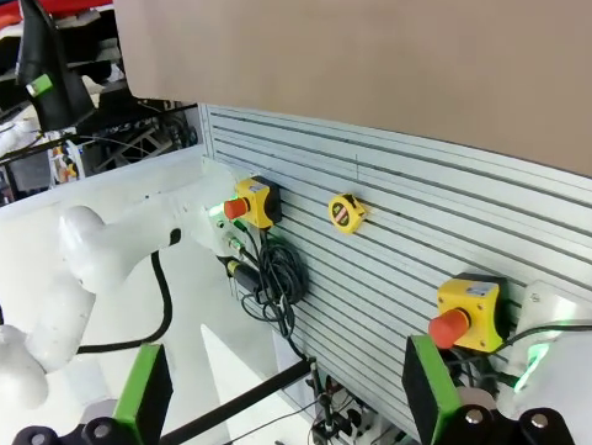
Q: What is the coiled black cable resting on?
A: It is resting on the grooved, light grey surface.
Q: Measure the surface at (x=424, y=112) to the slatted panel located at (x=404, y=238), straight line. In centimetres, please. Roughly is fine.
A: distance from the surface at (x=424, y=112) to the slatted panel located at (x=404, y=238) is roughly 30 centimeters
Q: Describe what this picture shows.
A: A gripper's green and black fingers reach over a grooved grey work surface holding a small yellow tape measure, two yellow boxes with red buttons and coiled black cables, with a white robot arm to the left and a plain brown surface along the top.
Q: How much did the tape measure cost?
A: The photo can't tell us what it cost.
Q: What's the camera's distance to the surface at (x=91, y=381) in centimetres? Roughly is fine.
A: Along the camera's viewing axis, the surface at (x=91, y=381) is 171 centimeters out.
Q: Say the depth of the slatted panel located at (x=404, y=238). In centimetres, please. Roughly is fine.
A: Looking through the camera, the slatted panel located at (x=404, y=238) is about 64 centimeters away.
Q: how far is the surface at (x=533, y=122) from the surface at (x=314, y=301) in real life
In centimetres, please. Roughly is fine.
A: The Euclidean distance from the surface at (x=314, y=301) to the surface at (x=533, y=122) measures 68 centimeters.
